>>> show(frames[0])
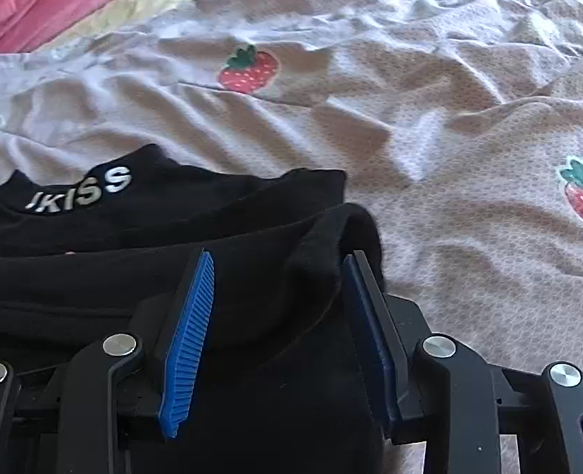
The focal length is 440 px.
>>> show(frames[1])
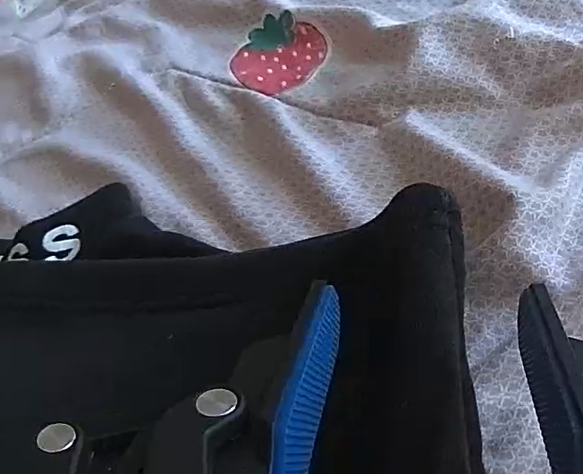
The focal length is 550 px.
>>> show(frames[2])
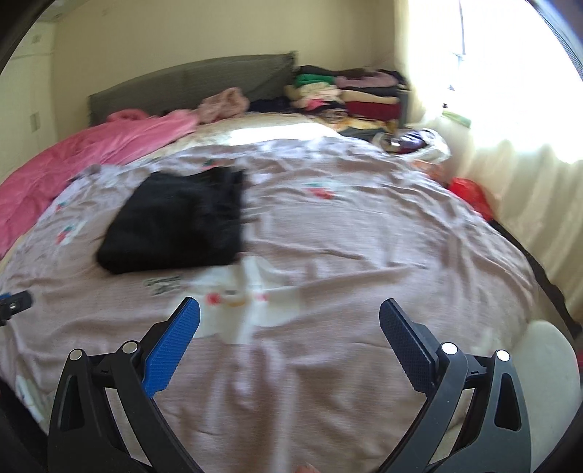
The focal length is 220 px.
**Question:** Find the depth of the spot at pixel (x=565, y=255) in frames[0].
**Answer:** Maybe 0.188 m.

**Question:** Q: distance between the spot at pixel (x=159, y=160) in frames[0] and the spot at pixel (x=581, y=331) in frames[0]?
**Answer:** It comes to 0.275 m.

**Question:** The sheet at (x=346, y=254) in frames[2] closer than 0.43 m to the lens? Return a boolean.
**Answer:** True

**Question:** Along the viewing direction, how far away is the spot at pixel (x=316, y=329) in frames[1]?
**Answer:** I'd say 0.108 m.

